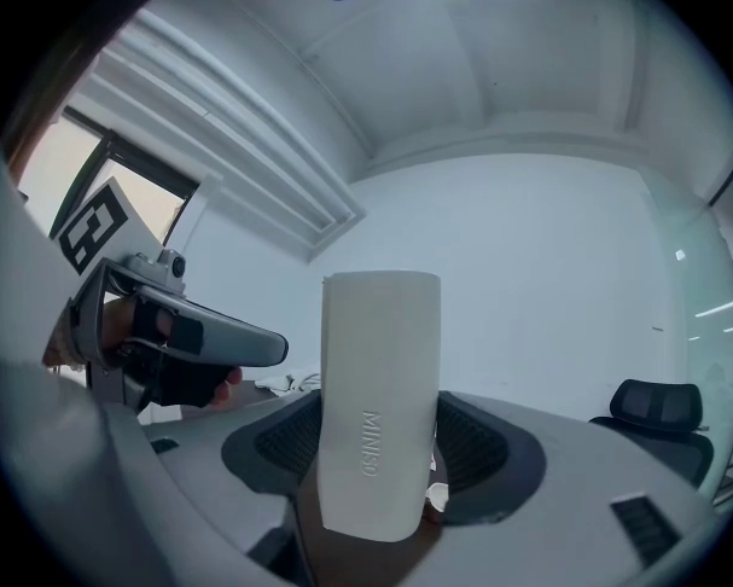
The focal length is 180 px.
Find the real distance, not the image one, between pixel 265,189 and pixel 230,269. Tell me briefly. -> 71 centimetres or so.
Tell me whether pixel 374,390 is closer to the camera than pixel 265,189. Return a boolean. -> true
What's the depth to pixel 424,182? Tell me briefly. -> 128 centimetres, roughly.
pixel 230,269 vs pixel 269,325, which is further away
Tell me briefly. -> The farther one is pixel 269,325.
